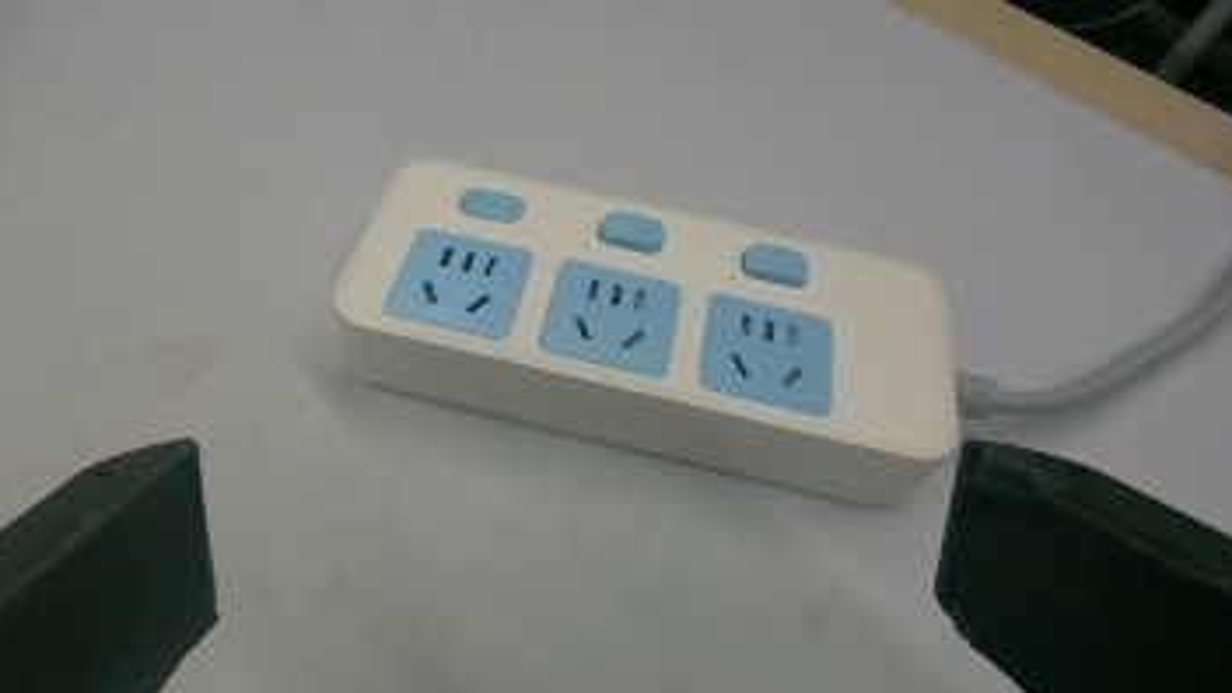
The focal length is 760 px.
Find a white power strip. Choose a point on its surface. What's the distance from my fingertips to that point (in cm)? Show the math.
Where the fingertips would meet: pixel (566, 463), depth ≈ 11.2 cm
White power strip: pixel (712, 341), depth ≈ 19.9 cm
Ahead = object depth - fingertip depth = 19.9 - 11.2 = 8.7 cm
Right of the fingertips ≈ 4.5 cm
Down from the fingertips ≈ -2.7 cm
Distance = sqrt(ahead^2 + right^2 + down^2) = sqrt(8.7^2 + 4.5^2 + (-2.7)^2) = 10.2 cm
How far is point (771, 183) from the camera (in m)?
0.28
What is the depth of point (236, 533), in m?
0.20
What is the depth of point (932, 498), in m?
0.21
